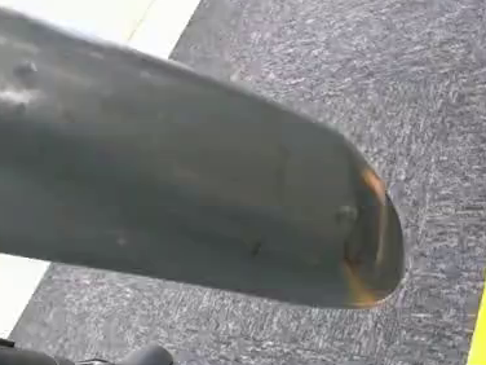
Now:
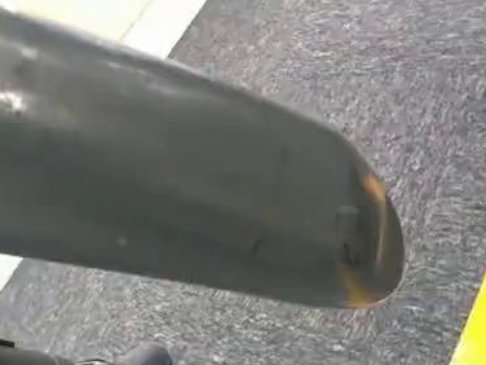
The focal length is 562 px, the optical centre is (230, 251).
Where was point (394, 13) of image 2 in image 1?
[360, 34]
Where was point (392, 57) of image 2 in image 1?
[363, 75]
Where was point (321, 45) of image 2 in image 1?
[292, 73]
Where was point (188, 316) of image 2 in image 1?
[193, 354]
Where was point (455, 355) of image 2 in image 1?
[470, 357]
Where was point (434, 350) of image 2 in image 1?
[448, 354]
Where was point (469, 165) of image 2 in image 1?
[455, 168]
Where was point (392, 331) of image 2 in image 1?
[402, 342]
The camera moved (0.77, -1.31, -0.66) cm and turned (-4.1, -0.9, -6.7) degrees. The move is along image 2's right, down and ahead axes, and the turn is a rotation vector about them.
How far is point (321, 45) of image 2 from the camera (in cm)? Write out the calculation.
Same point in image 1: (292, 73)
Lens distortion: small
Corrected for the turn = (292, 73) rotated by (4.1, 0.9, 6.7) degrees = (326, 37)
Shift in y = 37 - 45 = -8 px, too small to triangulate
Estimated depth ≈ 102.3 cm
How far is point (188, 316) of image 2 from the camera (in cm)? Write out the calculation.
Same point in image 1: (193, 354)
Lens distortion: small
Corrected for the turn = (193, 354) rotated by (4.1, 0.9, 6.7) degrees = (193, 308)
Shift in y = 308 - 316 = -8 px, too small to triangulate
Estimated depth ≈ 84.3 cm
